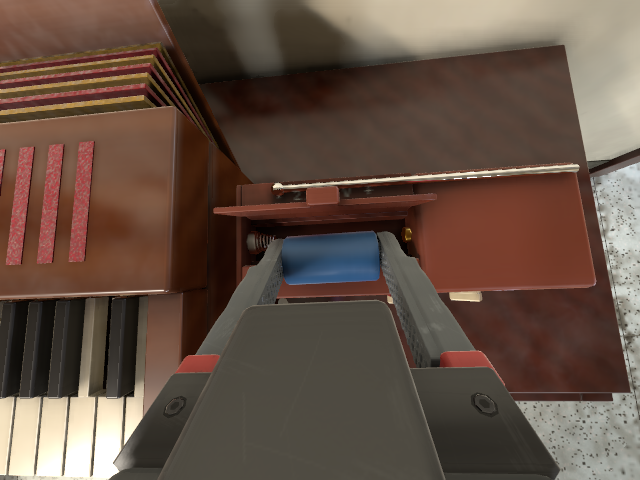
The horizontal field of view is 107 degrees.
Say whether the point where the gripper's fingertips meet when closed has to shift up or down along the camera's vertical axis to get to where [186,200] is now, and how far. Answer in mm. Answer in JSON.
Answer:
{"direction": "up", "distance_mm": 35}

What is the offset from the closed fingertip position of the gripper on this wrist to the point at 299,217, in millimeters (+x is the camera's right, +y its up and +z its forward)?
(-27, 26, 56)

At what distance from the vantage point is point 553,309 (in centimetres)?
32.0

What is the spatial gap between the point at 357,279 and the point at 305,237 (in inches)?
1.68

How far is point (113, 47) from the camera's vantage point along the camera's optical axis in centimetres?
21.4

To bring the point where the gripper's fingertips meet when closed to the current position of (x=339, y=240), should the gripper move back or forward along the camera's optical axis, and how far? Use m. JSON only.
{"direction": "back", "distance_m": 0.019}

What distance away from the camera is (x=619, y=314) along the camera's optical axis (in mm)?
859

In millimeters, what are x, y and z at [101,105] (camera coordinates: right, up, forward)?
(-174, 107, 190)

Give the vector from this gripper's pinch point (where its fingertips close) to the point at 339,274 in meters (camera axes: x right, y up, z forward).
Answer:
(0.004, -0.017, -0.022)

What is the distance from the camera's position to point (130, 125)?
0.18 meters

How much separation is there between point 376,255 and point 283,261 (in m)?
0.06

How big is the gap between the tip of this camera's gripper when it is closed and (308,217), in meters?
0.06

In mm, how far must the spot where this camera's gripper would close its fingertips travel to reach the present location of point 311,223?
71

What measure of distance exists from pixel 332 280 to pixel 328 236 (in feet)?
0.09

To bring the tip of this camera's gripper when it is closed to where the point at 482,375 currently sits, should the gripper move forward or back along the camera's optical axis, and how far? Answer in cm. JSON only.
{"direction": "back", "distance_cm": 11.4}

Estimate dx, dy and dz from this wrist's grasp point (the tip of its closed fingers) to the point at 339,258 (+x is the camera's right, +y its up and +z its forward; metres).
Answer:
(0.004, -0.007, -0.025)

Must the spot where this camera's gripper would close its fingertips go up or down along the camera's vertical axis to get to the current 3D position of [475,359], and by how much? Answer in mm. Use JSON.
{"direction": "down", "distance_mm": 29}

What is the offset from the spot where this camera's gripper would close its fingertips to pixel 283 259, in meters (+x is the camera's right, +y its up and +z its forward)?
(-0.031, -0.008, -0.021)

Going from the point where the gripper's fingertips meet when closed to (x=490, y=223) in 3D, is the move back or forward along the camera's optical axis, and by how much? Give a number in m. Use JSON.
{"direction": "forward", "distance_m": 0.020}

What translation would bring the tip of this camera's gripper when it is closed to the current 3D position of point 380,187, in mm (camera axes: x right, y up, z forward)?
(42, 48, 31)
